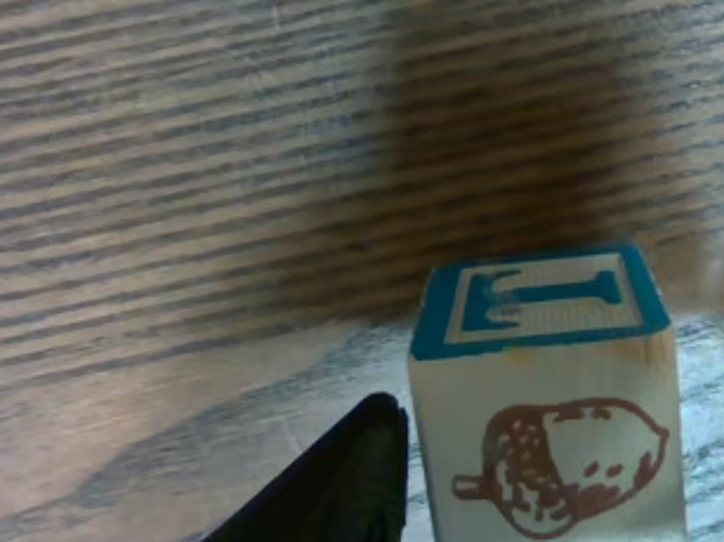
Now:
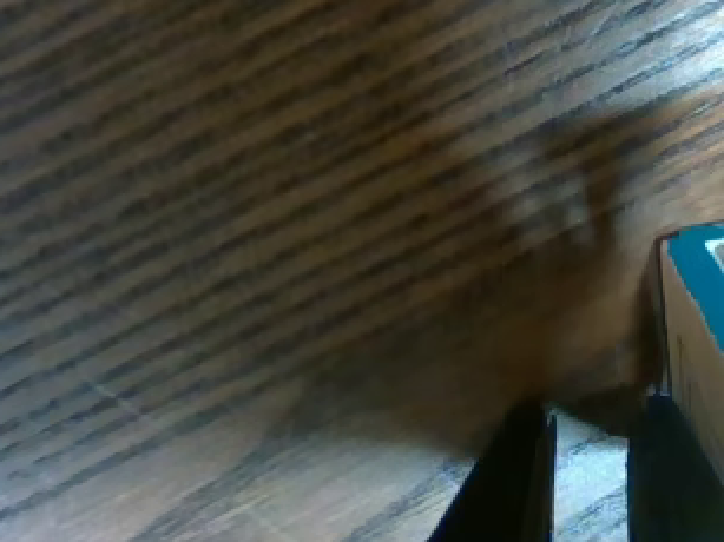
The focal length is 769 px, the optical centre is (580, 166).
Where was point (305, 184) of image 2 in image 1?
[415, 169]
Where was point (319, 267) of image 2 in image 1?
[404, 233]
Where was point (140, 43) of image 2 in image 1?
[344, 43]
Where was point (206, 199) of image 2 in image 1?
[346, 160]
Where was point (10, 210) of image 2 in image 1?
[217, 132]
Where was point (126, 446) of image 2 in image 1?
[217, 336]
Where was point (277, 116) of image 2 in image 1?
[413, 115]
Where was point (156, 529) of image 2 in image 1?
[210, 415]
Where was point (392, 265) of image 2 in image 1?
[456, 246]
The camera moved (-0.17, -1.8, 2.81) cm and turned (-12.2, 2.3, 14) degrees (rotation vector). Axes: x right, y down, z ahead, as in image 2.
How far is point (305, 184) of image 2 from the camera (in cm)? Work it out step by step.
Match in image 1: (415, 169)
Lens distortion: small
Corrected for the turn = (415, 169) rotated by (12.2, -2.3, -14) degrees = (365, 49)
Shift in y = 49 - 184 = -135 px
Pixels from centre = 49 - 166 = -117 px
Depth = (focal length * move down - pixels from centre * move ahead) / shift = (769 * (-1.8) - (-117) * 2.81) / (-135) = (-1384.2 - (-328.77)) / (-135) = -1055.43 / (-135) = 7.8 cm
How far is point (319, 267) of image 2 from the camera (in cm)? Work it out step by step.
Match in image 1: (404, 233)
Lens distortion: small
Corrected for the turn = (404, 233) rotated by (12.2, -2.3, -14) degrees = (373, 115)
Shift in y = 115 - 267 = -152 px
Pixels from centre = 115 - 166 = -51 px
Depth = (focal length * move down - pixels from centre * move ahead) / shift = (769 * (-1.8) - (-51) * 2.81) / (-152) = (-1384.2 - (-143.31)) / (-152) = -1240.89 / (-152) = 8.2 cm
